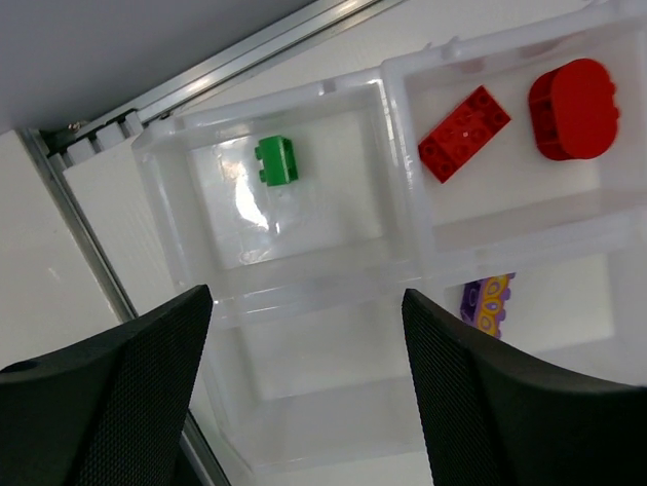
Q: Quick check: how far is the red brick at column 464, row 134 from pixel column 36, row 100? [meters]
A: 0.298 meters
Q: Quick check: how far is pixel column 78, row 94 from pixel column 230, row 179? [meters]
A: 0.125 meters
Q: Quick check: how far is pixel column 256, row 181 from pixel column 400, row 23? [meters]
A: 0.155 meters
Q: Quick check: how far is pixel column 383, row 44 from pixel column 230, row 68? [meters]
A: 0.119 meters
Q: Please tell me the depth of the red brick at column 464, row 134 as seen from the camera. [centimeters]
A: 27.3 centimeters
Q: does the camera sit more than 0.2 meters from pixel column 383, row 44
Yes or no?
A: Yes
